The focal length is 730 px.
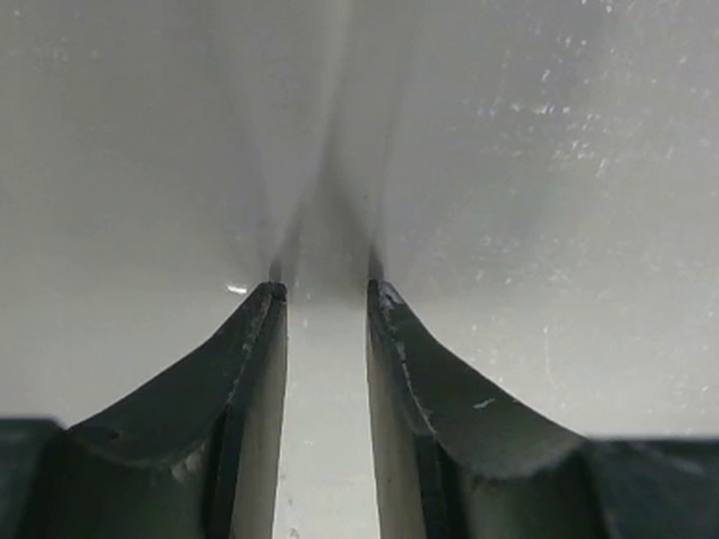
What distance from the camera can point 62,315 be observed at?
0.514ft

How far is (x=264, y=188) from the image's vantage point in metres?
0.136

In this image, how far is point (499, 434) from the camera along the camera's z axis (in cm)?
7.7

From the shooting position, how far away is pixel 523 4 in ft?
0.373

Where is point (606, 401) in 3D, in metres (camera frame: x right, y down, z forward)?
(0.058, 0.031, 0.177)

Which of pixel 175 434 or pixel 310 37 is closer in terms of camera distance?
pixel 175 434

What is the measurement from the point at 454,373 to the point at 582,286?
66 mm

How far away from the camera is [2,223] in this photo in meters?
0.140

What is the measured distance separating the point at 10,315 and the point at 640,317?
137mm

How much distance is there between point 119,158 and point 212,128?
0.019 meters

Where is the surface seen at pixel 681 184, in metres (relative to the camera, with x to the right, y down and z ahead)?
(0.060, -0.016, 0.137)

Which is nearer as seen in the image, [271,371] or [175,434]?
[175,434]

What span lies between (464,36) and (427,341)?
0.050 meters

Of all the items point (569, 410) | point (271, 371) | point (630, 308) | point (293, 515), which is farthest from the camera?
point (293, 515)

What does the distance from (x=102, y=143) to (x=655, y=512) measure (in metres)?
0.117

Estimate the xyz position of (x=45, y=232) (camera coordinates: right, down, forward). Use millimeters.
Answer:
(-63, -7, 141)

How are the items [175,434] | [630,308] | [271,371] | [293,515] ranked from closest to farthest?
[175,434], [271,371], [630,308], [293,515]

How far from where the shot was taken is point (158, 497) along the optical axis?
0.155ft

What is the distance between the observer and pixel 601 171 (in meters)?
0.135

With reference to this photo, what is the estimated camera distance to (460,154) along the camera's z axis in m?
0.132

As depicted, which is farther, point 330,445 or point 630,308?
point 330,445

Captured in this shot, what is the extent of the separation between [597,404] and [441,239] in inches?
2.54

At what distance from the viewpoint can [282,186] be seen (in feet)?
0.445
